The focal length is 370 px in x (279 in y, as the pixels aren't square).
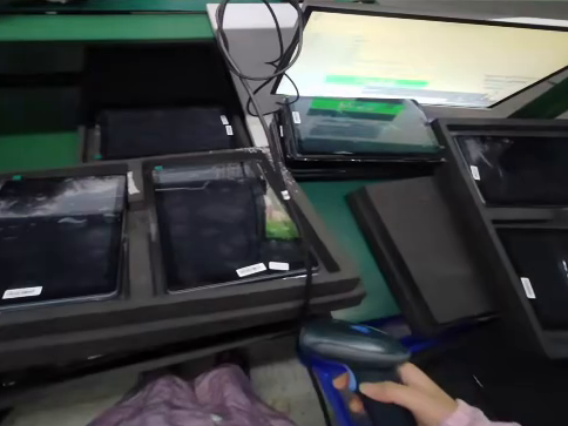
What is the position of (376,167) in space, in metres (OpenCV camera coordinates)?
(0.152, -0.103, 0.636)

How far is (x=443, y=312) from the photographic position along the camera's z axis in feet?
1.984

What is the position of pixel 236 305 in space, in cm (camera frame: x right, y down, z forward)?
(-4.8, 10.9, 39.1)

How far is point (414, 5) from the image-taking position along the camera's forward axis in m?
0.393

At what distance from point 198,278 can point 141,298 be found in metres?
0.063

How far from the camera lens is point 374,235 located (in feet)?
2.180

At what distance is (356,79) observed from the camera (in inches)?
23.56

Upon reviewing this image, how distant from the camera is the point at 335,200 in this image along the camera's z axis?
700mm

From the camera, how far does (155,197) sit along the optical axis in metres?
0.493

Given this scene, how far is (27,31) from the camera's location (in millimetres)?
718

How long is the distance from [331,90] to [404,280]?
409 millimetres

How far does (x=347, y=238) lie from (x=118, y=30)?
0.834m

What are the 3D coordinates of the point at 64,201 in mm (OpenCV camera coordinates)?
(-806, -48, 1320)

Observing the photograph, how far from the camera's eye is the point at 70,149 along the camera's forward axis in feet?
1.981

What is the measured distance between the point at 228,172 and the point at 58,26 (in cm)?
74.1

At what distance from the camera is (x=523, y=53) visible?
0.679 meters
